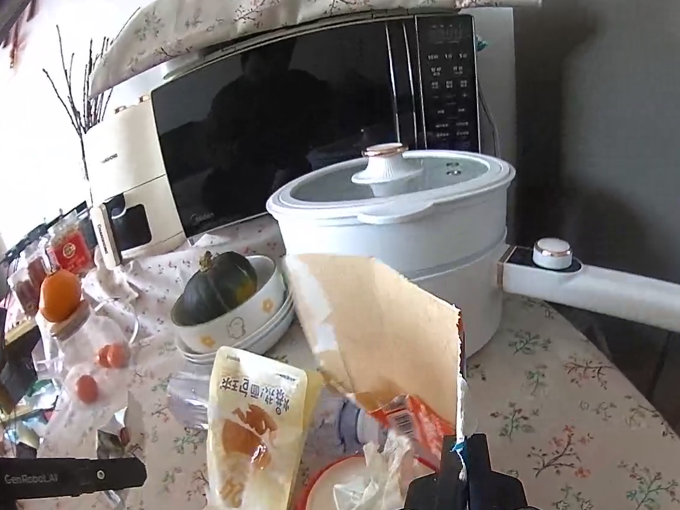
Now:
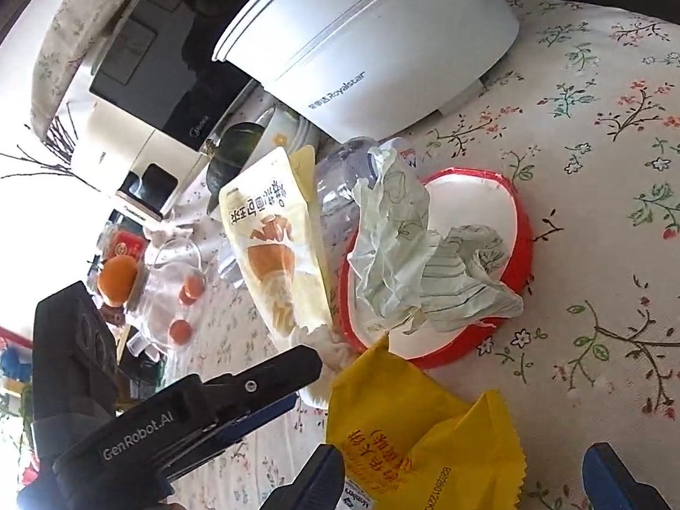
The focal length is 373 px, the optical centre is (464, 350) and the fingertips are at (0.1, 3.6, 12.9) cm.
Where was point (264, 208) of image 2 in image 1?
[257, 398]
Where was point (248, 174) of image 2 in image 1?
[256, 362]
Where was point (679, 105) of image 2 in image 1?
[590, 458]
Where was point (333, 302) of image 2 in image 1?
out of view
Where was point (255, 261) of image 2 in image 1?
[228, 435]
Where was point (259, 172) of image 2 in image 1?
[269, 370]
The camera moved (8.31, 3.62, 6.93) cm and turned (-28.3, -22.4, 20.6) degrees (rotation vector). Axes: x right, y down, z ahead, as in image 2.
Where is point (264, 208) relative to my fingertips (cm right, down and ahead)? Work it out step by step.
Same point in image 1: (257, 398)
Lens distortion: too large to triangulate
Depth ≈ 21.1 cm
Right of the camera ≈ -13.5 cm
Down from the camera ≈ -9.5 cm
Offset = (right, down, depth) − fingertips = (-13.5, -9.5, 21.1) − (0.1, 3.6, 12.9) = (-13.6, -13.1, 8.2) cm
Would closing now pinch that exact spot? no
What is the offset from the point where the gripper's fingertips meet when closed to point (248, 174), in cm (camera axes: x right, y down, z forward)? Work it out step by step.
Same point in image 1: (256, 362)
Lens distortion: too large to triangulate
Depth ≈ 20.4 cm
Right of the camera ≈ -14.9 cm
Down from the camera ≈ -12.1 cm
Offset = (right, down, depth) − fingertips = (-14.9, -12.1, 20.4) − (0.1, 3.6, 12.9) = (-15.0, -15.7, 7.5) cm
Would closing now pinch that exact spot? no
